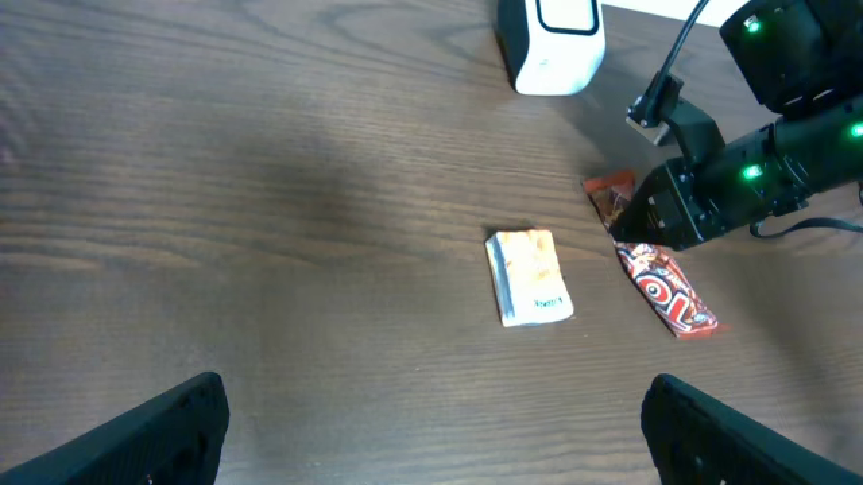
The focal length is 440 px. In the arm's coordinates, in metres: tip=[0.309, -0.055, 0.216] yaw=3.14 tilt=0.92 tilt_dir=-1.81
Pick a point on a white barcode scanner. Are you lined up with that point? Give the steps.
White barcode scanner: pixel (549, 28)
Going straight down, the gripper lands at: (333, 428)
Gap right in the picture: about 0.156 m
Gap up in the picture: about 0.343 m
Picture right, in the arm's axes = (cos(yaw), sin(yaw)) = (cos(3.14), sin(3.14)) = (-1.000, 0.002)
Picture up, in the arm's axes = (-sin(yaw), cos(yaw)) = (-0.002, -1.000)
Move = gap right * picture right + gap up * picture up = 0.156 * (-1.000, 0.002) + 0.343 * (-0.002, -1.000) = (-0.157, -0.343) m
New position = tip + move = (0.309, -0.055) + (-0.157, -0.343) = (0.152, -0.398) m
Distance to move = sqrt((-0.157)^2 + (-0.343)^2) = 0.377 m
Lined up (within 0.02 m)? 0.377 >= 0.02, so no
